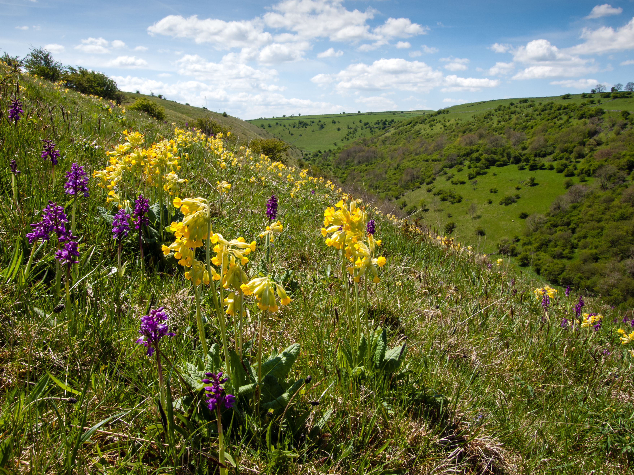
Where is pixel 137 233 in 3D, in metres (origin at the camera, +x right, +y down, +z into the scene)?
(-1.54, -0.04, 2.72)

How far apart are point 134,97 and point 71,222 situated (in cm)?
6812

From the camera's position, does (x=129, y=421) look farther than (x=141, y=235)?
No

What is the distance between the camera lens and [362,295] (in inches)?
117

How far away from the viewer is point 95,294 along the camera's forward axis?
2.04 m

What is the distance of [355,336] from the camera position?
2.16 m

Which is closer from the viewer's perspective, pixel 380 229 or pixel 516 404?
pixel 516 404

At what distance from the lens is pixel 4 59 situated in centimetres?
597

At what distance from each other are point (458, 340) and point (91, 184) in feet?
12.6

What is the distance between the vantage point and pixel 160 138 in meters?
7.25

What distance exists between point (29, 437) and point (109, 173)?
2.45 metres

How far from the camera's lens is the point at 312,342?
2150 mm

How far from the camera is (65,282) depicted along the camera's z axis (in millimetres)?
1805

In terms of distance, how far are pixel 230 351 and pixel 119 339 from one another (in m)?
0.77

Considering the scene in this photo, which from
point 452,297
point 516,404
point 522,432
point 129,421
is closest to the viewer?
point 129,421

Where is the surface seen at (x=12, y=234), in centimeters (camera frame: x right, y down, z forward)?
(-205, -2, 214)

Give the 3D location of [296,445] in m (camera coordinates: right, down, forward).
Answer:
(-0.10, 1.01, 1.54)

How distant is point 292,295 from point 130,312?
1.26 m

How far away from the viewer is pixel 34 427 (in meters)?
1.27

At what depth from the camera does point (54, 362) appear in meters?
1.55

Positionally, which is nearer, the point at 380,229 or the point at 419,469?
the point at 419,469

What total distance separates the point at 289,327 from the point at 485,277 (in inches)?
161

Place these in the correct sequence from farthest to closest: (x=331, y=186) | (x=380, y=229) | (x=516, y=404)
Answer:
1. (x=331, y=186)
2. (x=380, y=229)
3. (x=516, y=404)
